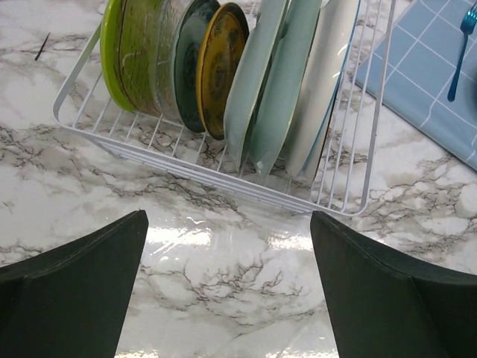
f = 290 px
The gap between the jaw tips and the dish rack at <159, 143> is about 268 mm.
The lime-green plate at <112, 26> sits 231 mm from the gripper's fingertips.
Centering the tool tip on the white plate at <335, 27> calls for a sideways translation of 78 mm to the right.
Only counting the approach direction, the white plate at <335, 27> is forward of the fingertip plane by 148 mm.
